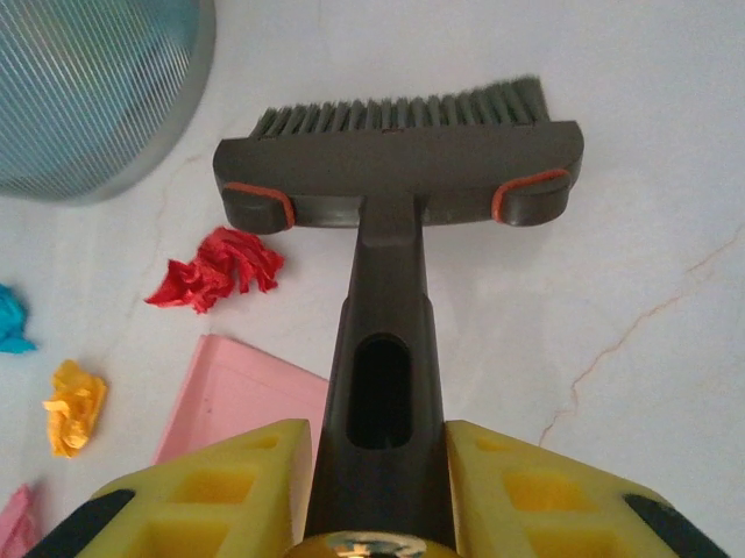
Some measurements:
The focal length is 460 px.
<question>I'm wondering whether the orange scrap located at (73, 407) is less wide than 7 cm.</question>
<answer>yes</answer>
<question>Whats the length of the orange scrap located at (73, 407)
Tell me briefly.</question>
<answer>5.8 cm end to end.</answer>
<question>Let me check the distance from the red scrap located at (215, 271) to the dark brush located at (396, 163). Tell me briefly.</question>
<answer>Somewhere around 13.0 cm.</answer>
